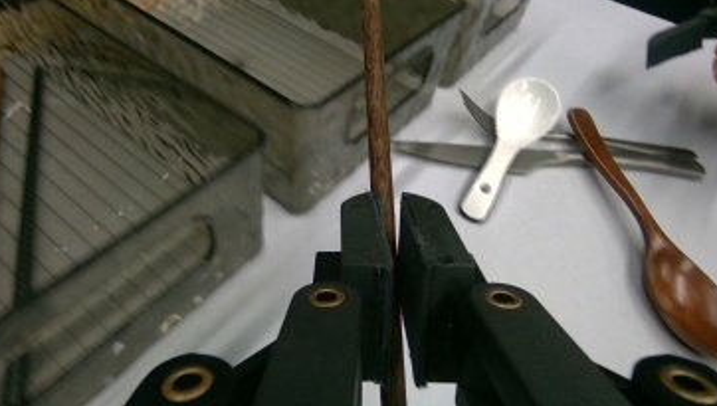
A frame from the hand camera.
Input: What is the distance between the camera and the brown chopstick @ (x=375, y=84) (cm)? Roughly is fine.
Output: 13cm
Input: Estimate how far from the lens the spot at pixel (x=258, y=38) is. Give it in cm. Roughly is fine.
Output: 34cm
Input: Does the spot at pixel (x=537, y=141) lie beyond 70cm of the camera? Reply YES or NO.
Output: NO
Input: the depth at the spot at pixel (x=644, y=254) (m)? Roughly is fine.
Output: 0.25m
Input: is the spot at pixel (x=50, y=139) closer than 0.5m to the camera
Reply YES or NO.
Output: YES
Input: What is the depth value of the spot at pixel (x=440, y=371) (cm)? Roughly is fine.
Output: 8cm
